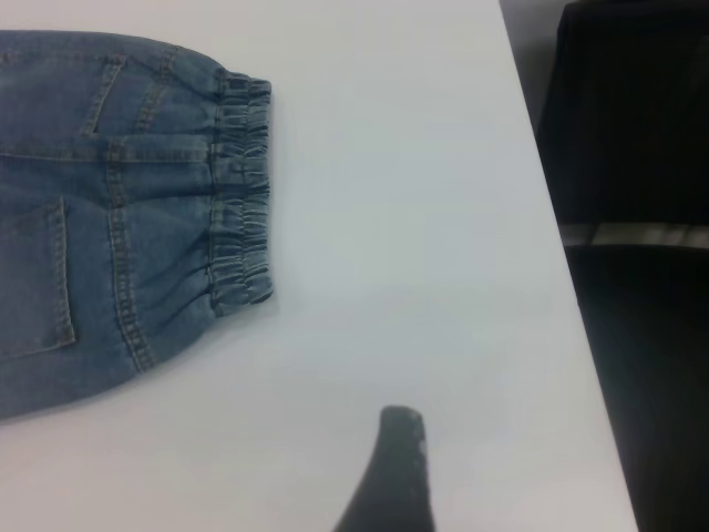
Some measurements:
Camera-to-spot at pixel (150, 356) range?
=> Approximately 41.3 cm.
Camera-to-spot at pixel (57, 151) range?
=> Approximately 49.5 cm.
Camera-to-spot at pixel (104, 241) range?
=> Approximately 44.6 cm.
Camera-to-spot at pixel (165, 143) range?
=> Approximately 49.5 cm.
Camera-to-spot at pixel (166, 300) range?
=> Approximately 43.1 cm.
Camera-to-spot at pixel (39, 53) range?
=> Approximately 57.3 cm.
